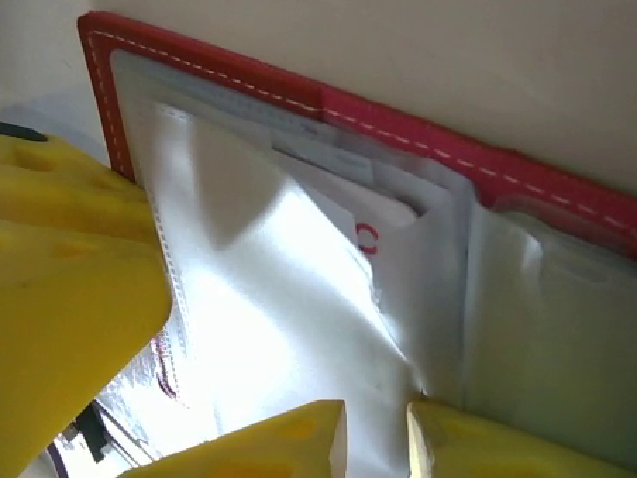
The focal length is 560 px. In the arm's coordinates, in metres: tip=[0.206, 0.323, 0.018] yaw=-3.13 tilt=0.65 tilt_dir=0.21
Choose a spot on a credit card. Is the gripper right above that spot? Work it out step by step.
Credit card: at (351, 217)
Where the gripper would land: (389, 419)
Offset right in the image ≈ -0.007 m
Offset up in the image ≈ 0.039 m
Image right, in the arm's axes = (cos(yaw), sin(yaw)) = (cos(-3.13), sin(-3.13)) = (-1.000, -0.012)
Image up, in the arm's axes = (-sin(yaw), cos(yaw)) = (0.012, -1.000)
Move = offset right · image right + offset up · image up = -0.007 · (-1.000, -0.012) + 0.039 · (0.012, -1.000) = (0.007, -0.039) m
New position = tip + move = (0.206, 0.323) + (0.007, -0.039) = (0.213, 0.284) m
Length of the move = √(0.007² + (-0.039)²) = 0.040 m
Lined up (within 0.02 m)? 0.040 ≥ 0.02, so no
